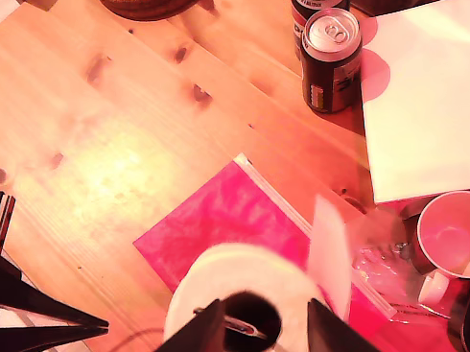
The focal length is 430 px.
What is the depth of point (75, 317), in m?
0.291
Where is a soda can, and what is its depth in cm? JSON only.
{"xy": [332, 35], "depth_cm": 44.3}
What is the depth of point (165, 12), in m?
0.620
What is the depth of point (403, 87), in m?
0.463
